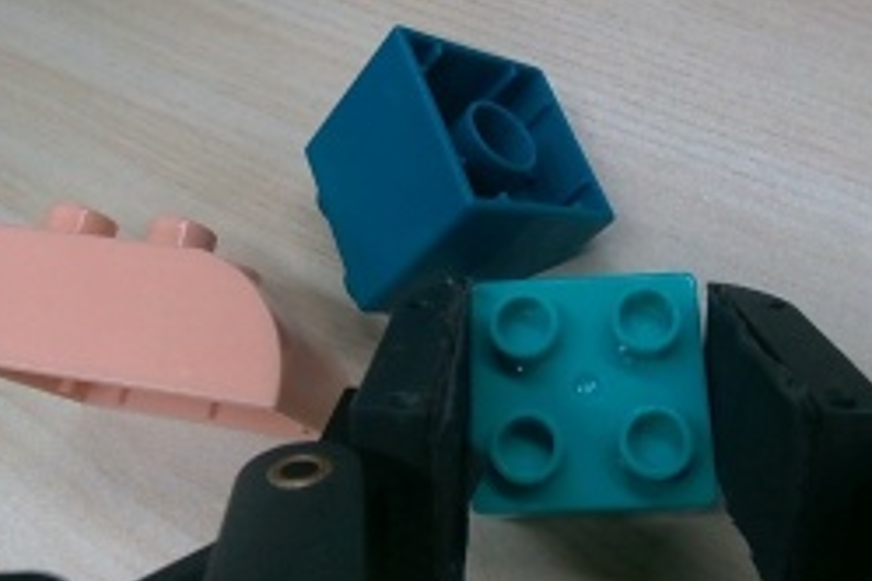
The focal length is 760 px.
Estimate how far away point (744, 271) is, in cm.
12.5
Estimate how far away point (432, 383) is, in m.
0.073
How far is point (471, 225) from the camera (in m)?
0.103
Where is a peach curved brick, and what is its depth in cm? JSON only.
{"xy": [113, 316], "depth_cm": 9.7}
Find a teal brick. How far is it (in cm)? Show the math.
Pixel: (590, 397)
Edge pixels: (587, 278), (597, 512)
Size in pixels = sqrt((597 - 587)**2 + (512 - 278)**2) = 234 px
True size ~ 2.7 cm
Distance from the camera = focal length * true size / size in pixels = 760 * 2.7 / 234 = 8.8 cm
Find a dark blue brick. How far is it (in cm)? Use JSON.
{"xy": [460, 162], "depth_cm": 10.2}
